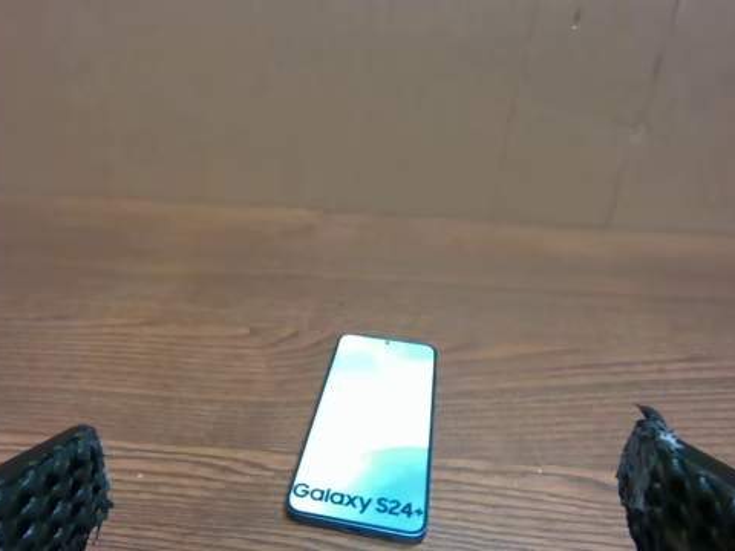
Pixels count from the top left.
Pixel (584, 490) has a depth from the camera of 0.29 m.
From where the picture was taken, pixel (458, 337) is about 0.41 m away.
Seen from the camera, pixel (633, 262) lies at a depth of 0.55 m.
The z-distance from the camera to pixel (588, 101) is 0.56 m.
Pixel (688, 389) sits 0.37 m from the camera.
The z-distance from the camera to pixel (111, 268) is 0.46 m.
The range from the camera to pixel (712, 288) is 0.51 m.
